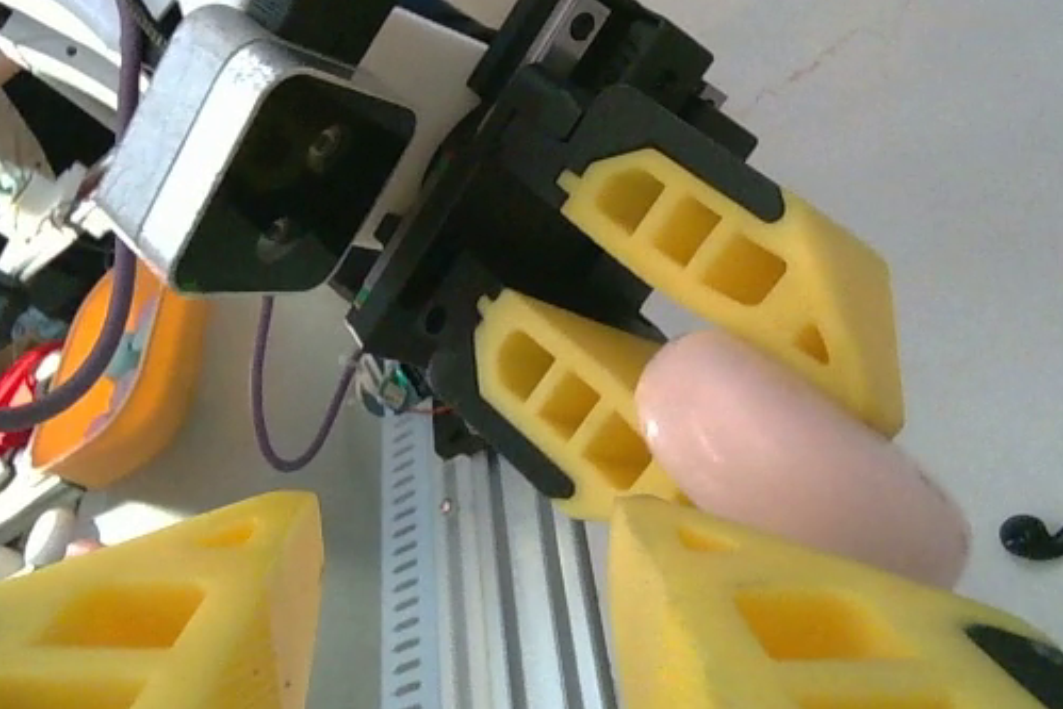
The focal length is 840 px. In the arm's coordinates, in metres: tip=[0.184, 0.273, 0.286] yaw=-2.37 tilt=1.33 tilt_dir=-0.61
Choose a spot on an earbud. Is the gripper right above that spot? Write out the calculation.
Earbud: at (1023, 535)
Spot straight below the gripper: below the picture
Offset right in the picture ≈ 0.040 m
Offset up in the picture ≈ 0.089 m
Picture right, in the arm's axes = (cos(yaw), sin(yaw)) = (cos(-2.37), sin(-2.37)) = (-0.717, -0.697)
Picture up, in the arm's axes = (-sin(yaw), cos(yaw)) = (0.697, -0.717)
Move = offset right · picture right + offset up · picture up = 0.040 · (-0.717, -0.697) + 0.089 · (0.697, -0.717) = (0.033, -0.092) m
Target = tip + move = (0.184, 0.273) + (0.033, -0.092) = (0.217, 0.181) m
Distance to move = √(0.033² + (-0.092)²) = 0.098 m
Lined up (within 0.02 m)? 0.098 ≥ 0.02, so no
